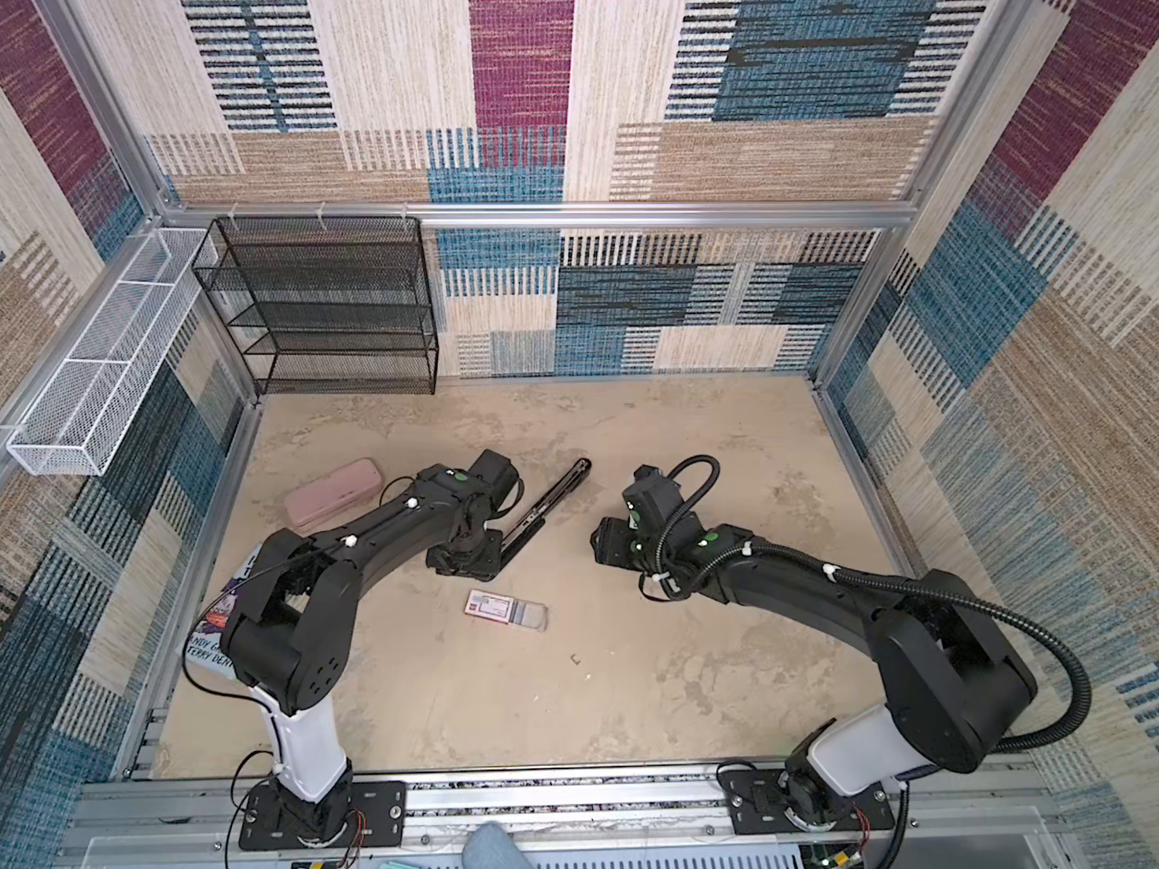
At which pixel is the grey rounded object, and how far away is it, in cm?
(494, 861), 68.8 cm
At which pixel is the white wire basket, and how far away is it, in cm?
(80, 419), 71.8 cm
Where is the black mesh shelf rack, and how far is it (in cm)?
(314, 305), 112.5 cm
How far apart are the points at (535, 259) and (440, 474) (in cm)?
54.1
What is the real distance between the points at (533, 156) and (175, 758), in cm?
99.5
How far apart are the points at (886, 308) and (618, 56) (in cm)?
66.3
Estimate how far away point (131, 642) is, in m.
0.87
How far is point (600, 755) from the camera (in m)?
0.79
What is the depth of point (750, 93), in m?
0.85
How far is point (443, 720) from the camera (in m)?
0.82
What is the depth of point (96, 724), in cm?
79.5
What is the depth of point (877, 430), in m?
1.11
